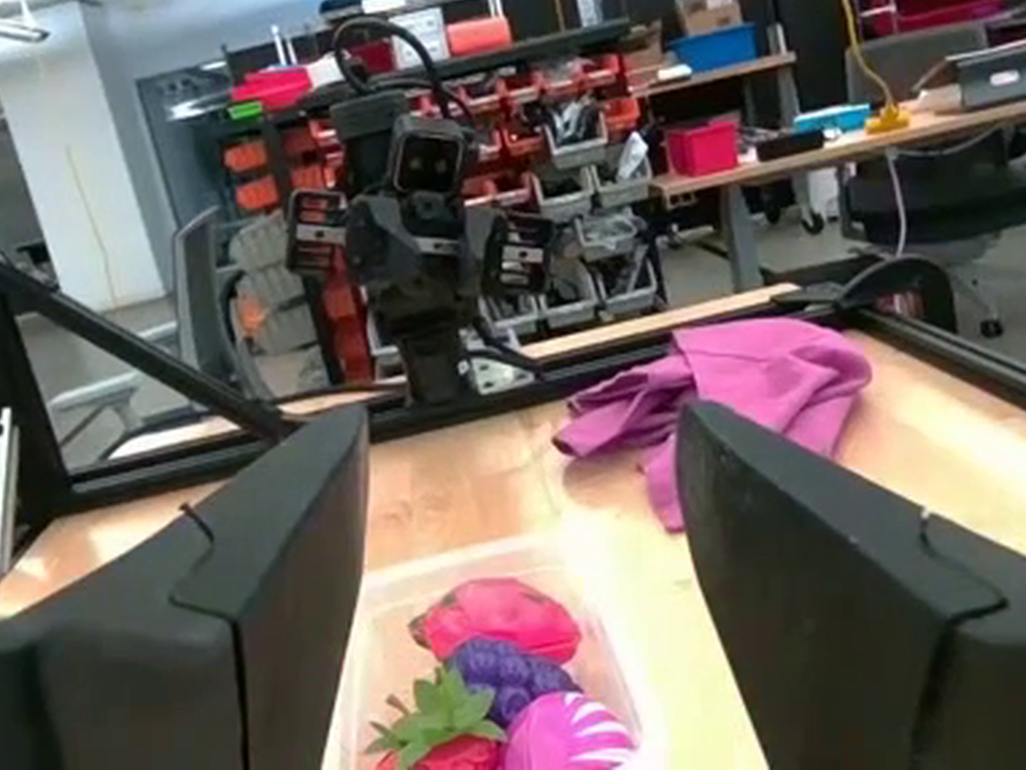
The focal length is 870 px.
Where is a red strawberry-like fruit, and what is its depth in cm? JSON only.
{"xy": [490, 609], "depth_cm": 39.5}
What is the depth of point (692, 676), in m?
0.384
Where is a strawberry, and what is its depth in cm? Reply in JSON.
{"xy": [460, 733], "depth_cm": 31.9}
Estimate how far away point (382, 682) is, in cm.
41.7
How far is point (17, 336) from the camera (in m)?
0.738
